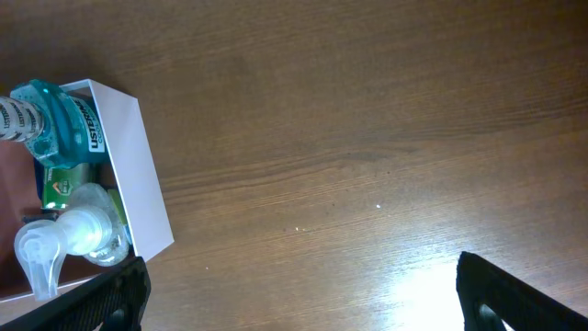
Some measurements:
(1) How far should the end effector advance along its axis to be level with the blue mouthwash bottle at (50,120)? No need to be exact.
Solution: around 16 centimeters
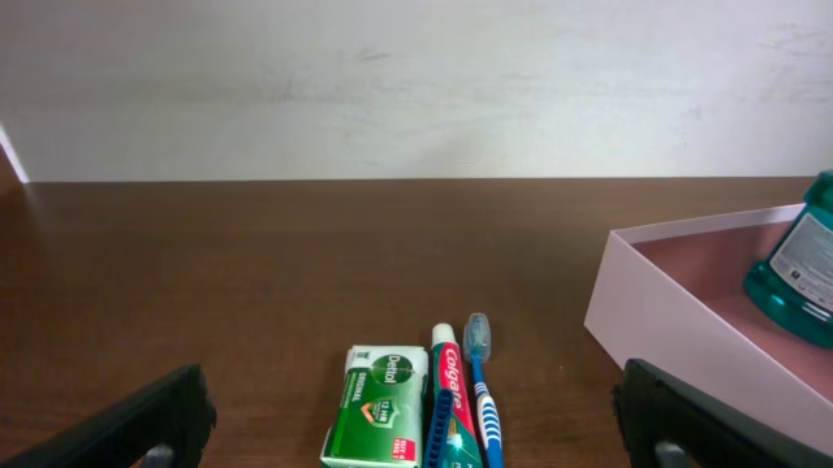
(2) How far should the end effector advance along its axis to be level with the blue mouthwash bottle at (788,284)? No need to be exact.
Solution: around 21 centimeters
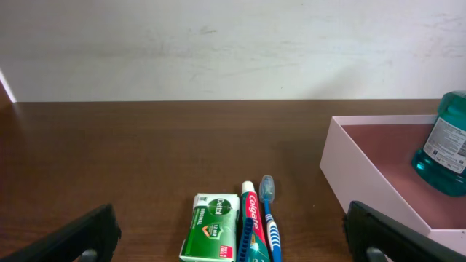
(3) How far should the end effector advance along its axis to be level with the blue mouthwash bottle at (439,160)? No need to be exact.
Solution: around 21 centimeters
